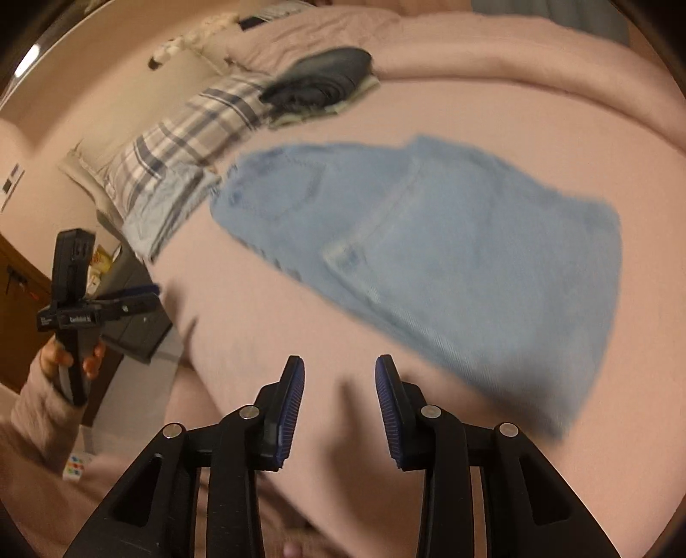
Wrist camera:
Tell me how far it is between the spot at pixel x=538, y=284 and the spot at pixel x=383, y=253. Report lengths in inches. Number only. 4.4
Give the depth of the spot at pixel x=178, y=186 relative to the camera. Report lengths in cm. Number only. 46.0
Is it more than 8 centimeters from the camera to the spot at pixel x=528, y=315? Yep
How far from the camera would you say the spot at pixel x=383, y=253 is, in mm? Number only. 189
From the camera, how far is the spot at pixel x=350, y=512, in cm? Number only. 12.1
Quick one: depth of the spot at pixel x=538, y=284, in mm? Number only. 126
